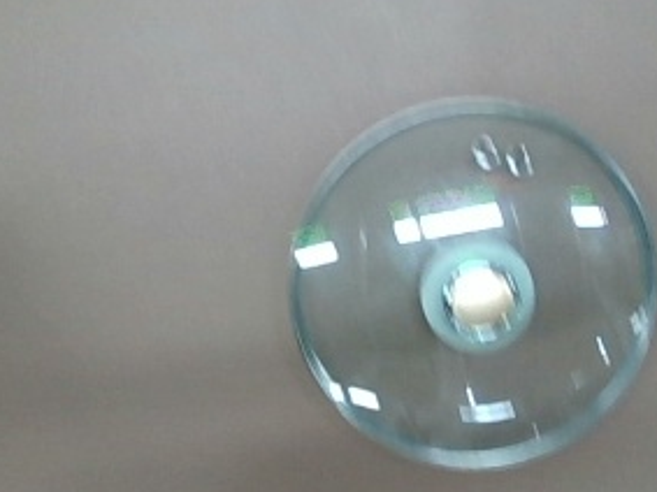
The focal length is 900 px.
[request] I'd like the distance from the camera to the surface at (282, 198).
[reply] approximately 0.59 m
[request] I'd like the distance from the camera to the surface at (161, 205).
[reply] approximately 0.59 m
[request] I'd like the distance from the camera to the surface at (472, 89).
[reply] approximately 0.58 m
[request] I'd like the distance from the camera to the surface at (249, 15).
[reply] approximately 0.58 m
